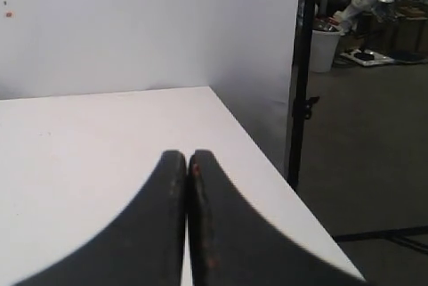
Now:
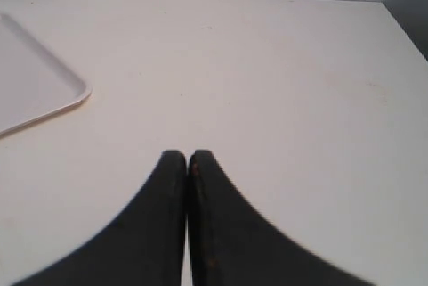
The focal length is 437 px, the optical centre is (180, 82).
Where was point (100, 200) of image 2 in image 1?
out of view
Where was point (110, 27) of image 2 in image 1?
out of view
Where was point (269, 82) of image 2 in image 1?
[111, 182]
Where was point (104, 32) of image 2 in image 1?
out of view
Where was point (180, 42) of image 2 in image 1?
[16, 155]
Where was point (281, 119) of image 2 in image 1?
hidden
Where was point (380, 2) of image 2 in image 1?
[207, 86]
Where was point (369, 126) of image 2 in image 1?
hidden
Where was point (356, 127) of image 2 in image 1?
hidden
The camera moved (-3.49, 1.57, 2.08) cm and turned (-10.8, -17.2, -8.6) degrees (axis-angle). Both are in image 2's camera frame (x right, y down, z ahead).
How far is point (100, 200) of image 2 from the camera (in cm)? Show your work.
Same point in image 1: out of view, so can't triangulate
Estimated depth: about 34.4 cm
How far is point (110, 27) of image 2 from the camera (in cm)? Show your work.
Same point in image 1: out of view, so can't triangulate
Estimated depth: about 60.1 cm
